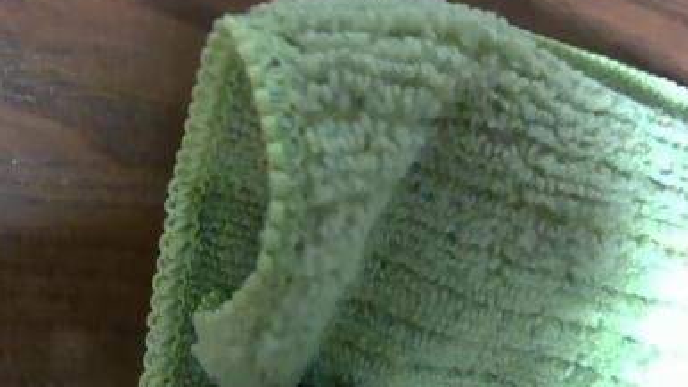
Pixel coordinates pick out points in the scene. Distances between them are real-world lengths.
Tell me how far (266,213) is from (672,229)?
85 mm

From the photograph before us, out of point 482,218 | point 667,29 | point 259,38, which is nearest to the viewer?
point 259,38

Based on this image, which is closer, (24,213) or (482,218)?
(24,213)

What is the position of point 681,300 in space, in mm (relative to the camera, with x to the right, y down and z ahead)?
(69, 22, 122)

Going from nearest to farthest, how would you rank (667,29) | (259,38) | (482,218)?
1. (259,38)
2. (482,218)
3. (667,29)

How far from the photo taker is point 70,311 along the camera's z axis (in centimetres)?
8.3

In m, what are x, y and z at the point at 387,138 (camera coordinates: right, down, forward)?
(0.006, -0.008, 0.088)

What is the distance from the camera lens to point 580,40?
0.116 m

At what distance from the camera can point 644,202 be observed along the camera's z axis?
4.50 inches

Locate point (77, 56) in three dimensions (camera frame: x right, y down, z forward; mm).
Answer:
(-38, -20, 81)

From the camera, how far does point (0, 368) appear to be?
3.12 inches

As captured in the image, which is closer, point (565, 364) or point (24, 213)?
point (24, 213)

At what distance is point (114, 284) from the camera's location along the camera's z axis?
8.5 centimetres

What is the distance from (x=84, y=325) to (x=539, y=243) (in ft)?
0.253

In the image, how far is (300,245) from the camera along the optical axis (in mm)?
81

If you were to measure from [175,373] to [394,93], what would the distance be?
5.2 centimetres

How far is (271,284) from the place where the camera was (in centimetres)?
8.1

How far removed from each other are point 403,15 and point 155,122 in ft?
0.132

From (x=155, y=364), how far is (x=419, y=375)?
0.044 m

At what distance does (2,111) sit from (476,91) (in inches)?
2.78

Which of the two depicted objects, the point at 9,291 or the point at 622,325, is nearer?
the point at 9,291

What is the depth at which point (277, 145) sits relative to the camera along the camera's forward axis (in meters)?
0.079

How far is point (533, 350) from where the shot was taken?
0.106m
